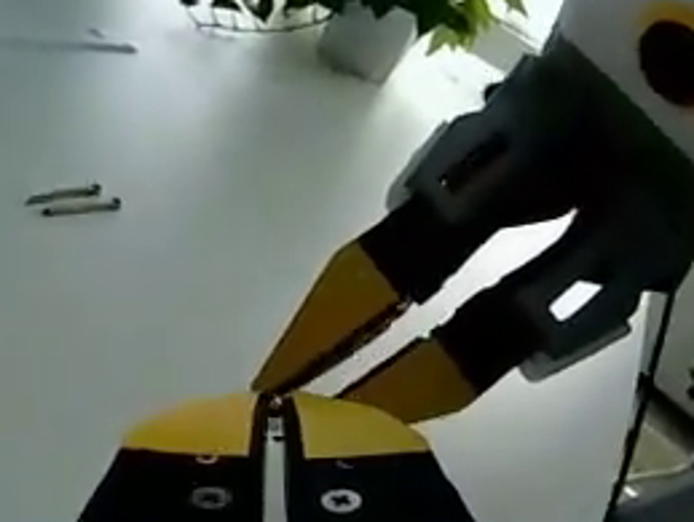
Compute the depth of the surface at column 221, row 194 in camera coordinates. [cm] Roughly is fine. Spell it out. forty centimetres
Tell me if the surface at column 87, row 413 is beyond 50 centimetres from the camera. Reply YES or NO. NO
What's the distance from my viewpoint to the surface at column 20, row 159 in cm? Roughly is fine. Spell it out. thirty centimetres
